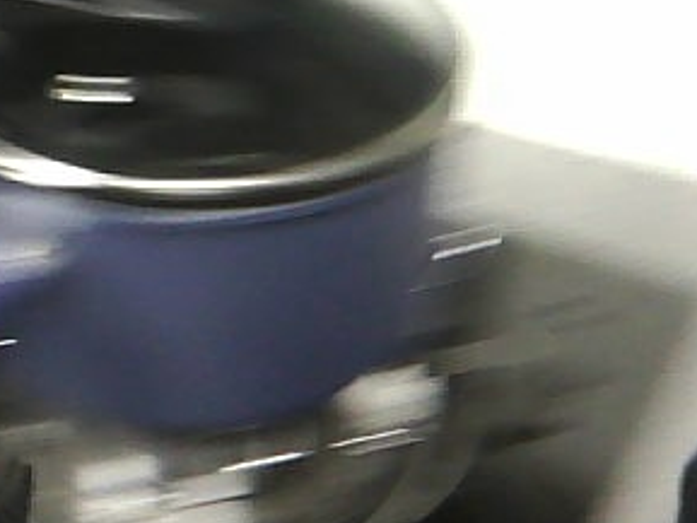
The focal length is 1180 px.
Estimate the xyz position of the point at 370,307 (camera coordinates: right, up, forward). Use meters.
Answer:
(0.006, -0.013, 0.345)

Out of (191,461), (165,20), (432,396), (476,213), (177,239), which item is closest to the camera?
(177,239)

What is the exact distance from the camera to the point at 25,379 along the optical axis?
338 mm

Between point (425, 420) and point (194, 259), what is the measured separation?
0.520 ft

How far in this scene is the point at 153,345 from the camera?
316 mm

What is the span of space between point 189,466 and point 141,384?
0.070m

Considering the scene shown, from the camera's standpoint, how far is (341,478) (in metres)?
0.401

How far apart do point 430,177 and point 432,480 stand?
12.1 centimetres

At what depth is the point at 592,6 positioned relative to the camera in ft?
1.864

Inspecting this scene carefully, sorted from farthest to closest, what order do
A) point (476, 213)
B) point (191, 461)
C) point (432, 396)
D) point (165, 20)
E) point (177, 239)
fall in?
point (476, 213), point (432, 396), point (191, 461), point (165, 20), point (177, 239)

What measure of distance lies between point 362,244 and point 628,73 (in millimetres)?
300

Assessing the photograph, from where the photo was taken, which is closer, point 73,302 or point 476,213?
point 73,302

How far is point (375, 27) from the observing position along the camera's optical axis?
37.4 centimetres

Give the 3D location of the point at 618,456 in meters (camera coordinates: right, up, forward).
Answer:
(0.098, -0.071, 0.430)

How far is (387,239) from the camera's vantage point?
335mm

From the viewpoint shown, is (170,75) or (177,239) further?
(170,75)

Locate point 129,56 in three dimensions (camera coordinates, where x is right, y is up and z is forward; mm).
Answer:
(-63, 59, 336)

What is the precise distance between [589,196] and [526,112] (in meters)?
0.067

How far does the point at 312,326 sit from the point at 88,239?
69 mm

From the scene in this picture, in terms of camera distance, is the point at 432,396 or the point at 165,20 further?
the point at 432,396

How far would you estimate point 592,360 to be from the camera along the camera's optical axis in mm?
468

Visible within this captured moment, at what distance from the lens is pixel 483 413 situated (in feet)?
1.454

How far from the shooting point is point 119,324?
12.25 inches
